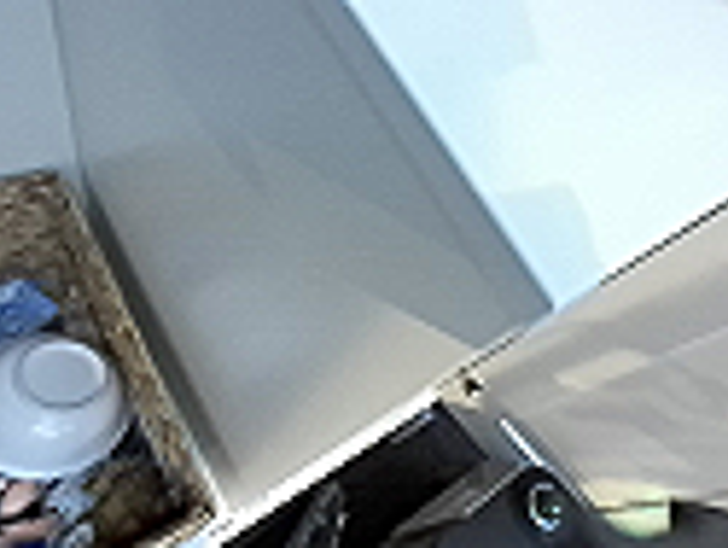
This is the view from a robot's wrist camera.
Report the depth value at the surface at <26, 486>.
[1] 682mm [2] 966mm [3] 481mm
[1]
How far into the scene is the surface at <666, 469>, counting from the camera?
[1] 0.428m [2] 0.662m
[2]
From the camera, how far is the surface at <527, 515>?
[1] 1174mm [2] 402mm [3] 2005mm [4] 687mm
[4]
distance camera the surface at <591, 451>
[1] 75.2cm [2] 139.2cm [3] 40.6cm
[1]
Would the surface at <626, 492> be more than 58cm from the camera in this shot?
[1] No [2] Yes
[2]
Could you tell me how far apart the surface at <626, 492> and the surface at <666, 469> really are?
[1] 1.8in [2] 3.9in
[2]
